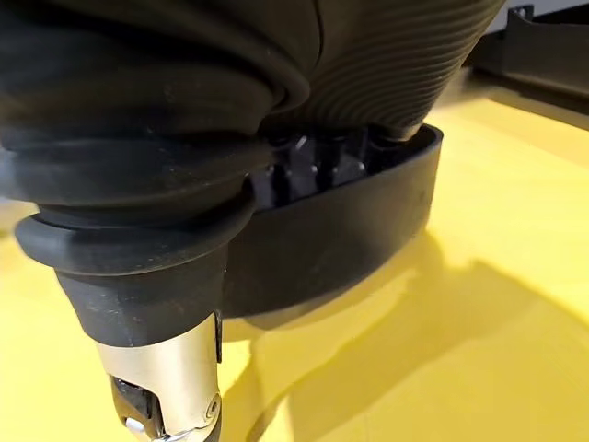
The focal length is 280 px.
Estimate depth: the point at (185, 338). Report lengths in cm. 6.6
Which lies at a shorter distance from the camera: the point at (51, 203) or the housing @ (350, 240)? point at (51, 203)
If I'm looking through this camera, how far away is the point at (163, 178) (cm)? 4.8
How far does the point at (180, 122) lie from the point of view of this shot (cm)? 4.9
